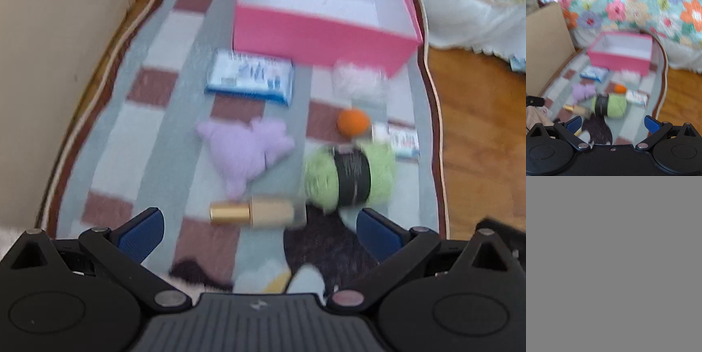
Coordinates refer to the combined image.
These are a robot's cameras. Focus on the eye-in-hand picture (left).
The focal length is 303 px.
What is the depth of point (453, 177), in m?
0.425
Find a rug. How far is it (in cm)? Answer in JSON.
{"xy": [157, 117], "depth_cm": 40.1}
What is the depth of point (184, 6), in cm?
50.5
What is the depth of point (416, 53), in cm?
53.2
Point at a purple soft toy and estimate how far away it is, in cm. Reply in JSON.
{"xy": [242, 149], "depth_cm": 35.7}
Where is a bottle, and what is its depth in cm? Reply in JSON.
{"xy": [255, 213], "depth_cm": 32.9}
